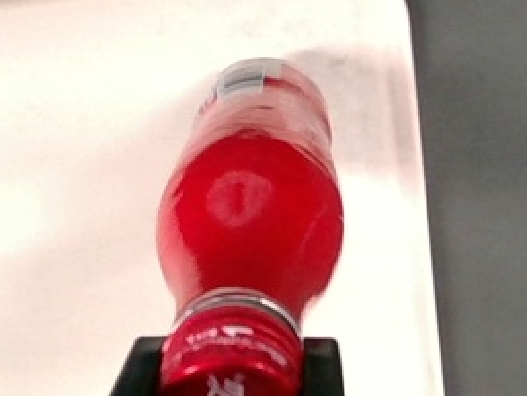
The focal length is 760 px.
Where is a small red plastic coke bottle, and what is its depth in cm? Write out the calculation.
Position in the image: (248, 235)
Edges: (161, 265), (334, 265)
Size in the image = 334 - 161 = 173 px
Physical size ~ 4.1 cm
Distance from the camera = focal length * physical size / size in the image = 760 * 4.1 / 173 = 18.0 cm
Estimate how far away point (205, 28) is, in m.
0.325
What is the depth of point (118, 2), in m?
0.325
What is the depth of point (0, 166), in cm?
34.6
